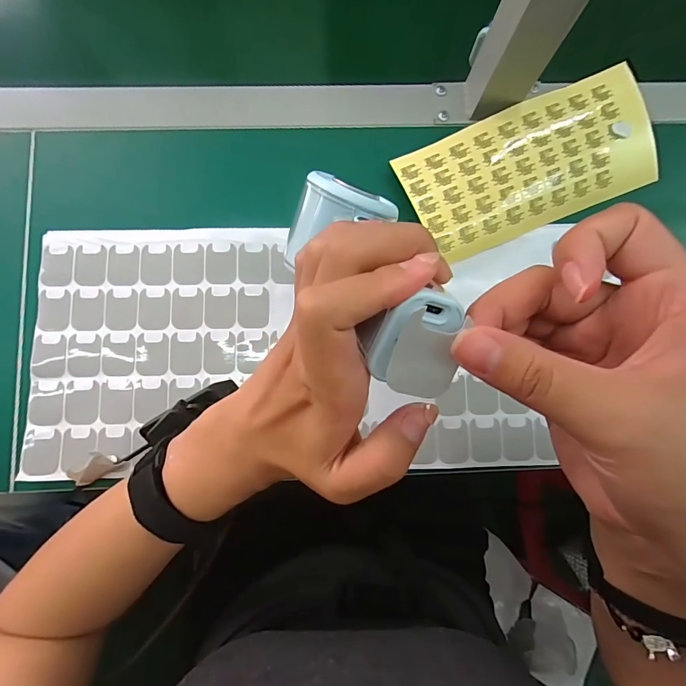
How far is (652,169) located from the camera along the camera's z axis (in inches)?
13.41

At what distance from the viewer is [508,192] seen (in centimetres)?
32.3

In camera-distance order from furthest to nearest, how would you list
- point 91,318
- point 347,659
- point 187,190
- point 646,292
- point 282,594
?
point 282,594, point 187,190, point 91,318, point 347,659, point 646,292

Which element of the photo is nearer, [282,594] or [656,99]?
[282,594]

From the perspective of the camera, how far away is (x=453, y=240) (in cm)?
32.1

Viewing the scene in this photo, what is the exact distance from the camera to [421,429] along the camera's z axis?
0.155 metres

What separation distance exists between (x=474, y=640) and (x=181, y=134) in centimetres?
44.8

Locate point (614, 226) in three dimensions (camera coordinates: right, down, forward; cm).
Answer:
(9.4, -4.0, 13.5)

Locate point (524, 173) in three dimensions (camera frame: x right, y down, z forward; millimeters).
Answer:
(150, -140, 324)

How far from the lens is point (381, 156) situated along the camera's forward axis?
361 mm

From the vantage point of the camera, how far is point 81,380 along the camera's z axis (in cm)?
31.2

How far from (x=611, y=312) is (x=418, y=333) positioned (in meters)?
0.072

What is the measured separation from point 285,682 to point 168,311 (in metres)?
0.261

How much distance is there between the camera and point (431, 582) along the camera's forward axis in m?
0.408

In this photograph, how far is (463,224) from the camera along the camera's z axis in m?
0.321

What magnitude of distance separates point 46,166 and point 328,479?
36.5 centimetres

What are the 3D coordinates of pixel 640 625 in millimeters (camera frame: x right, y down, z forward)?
(145, 138, 192)

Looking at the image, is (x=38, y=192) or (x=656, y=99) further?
(x=656, y=99)

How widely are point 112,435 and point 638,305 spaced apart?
344mm

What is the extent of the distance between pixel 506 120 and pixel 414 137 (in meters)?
0.078

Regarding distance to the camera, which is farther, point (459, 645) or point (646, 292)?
point (459, 645)

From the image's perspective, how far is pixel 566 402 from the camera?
0.409 ft

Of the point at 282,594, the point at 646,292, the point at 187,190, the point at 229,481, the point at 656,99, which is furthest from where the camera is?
the point at 656,99
